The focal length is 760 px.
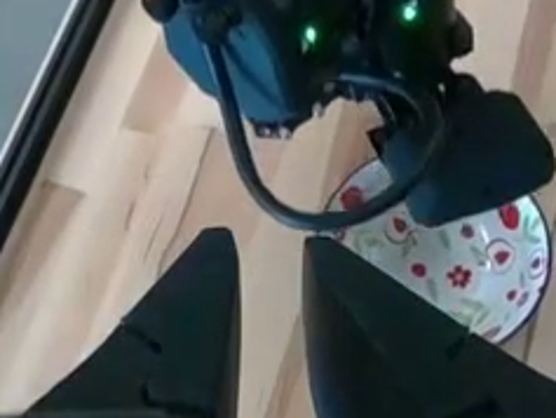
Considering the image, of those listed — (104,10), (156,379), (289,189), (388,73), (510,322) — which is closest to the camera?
(156,379)

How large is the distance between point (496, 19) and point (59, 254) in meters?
0.341

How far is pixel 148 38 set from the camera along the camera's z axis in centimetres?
58.3

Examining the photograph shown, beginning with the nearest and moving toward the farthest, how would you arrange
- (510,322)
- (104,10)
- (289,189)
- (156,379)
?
1. (156,379)
2. (510,322)
3. (289,189)
4. (104,10)

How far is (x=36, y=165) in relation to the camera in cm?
56.8

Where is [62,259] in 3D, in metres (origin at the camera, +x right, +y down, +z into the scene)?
(-0.154, 0.036, 0.535)

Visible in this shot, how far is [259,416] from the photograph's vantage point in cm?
46.3

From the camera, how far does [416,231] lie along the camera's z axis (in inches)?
18.41

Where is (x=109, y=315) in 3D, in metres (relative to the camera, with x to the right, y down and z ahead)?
(-0.114, 0.071, 0.511)

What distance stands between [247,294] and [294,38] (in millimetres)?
261

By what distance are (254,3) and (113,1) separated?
0.398m

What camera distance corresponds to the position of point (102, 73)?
0.584 meters

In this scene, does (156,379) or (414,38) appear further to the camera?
(414,38)

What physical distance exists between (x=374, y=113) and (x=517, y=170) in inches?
7.90

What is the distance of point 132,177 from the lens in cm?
54.4

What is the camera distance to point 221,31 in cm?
25.9

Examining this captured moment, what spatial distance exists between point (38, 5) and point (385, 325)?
191.2cm

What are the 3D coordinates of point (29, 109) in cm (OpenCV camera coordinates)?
(-19.5, -7.8, 57.5)

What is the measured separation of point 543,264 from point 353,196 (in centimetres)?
11.7

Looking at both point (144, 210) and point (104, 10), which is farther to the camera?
point (104, 10)

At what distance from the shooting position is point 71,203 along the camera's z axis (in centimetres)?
55.0

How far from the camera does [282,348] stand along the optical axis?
473mm
